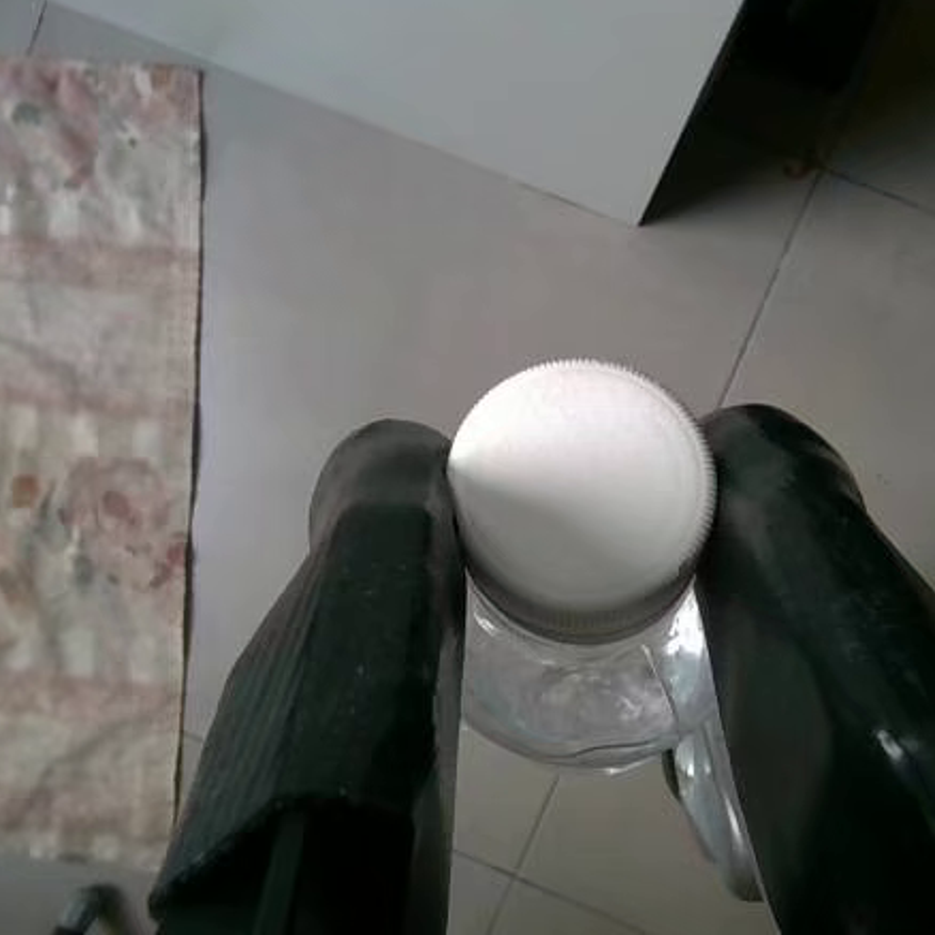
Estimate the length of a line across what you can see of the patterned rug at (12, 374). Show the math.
Actual span ≈ 64.6 cm
Endpoints: (12, 58), (12, 850)
Span in pixels = 850 - 58 = 792 px
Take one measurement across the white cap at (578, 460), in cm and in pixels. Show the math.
Actual span ≈ 2.8 cm
Endpoints: (559, 363), (614, 638)
Span in pixels = sqrt((614 - 559)^2 + (638 - 363)^2) = 280 px
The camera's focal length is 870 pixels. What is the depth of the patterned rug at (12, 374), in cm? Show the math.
Distance = focal length * actual span / span in pixels = 870 * 64.6 / 792 = 71.0 cm
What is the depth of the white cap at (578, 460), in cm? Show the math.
Distance = focal length * actual span / span in pixels = 870 * 2.8 / 280 = 8.7 cm
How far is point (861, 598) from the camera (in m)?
0.064
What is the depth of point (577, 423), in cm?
8.5
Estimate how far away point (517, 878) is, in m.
0.696
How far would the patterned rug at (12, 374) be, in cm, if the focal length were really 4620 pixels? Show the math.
Distance = focal length * actual span / span in pixels = 4620 * 64.6 / 792 = 376.8 cm
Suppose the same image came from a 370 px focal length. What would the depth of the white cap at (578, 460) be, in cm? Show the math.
Distance = focal length * actual span / span in pixels = 370 * 2.8 / 280 = 3.7 cm
